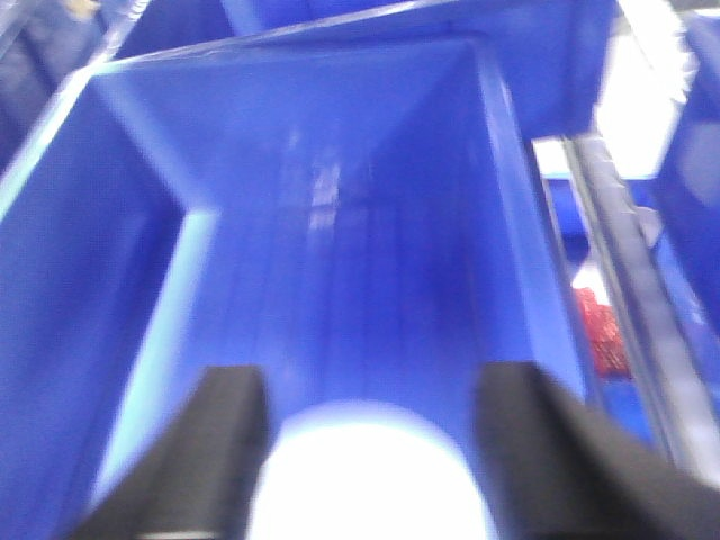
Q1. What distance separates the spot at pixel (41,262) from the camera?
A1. approx. 395 millimeters

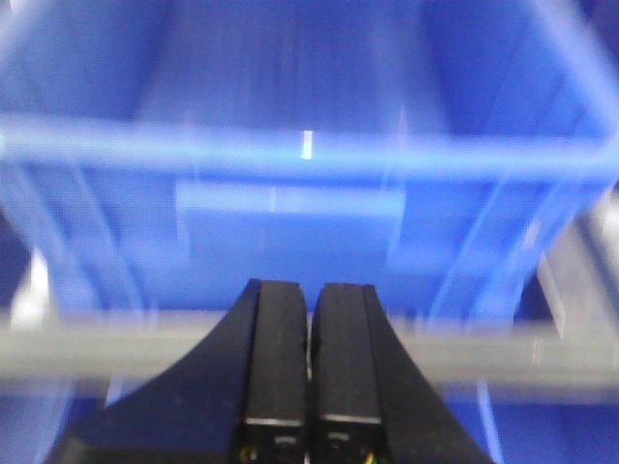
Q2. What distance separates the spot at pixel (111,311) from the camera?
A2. approx. 317 millimeters

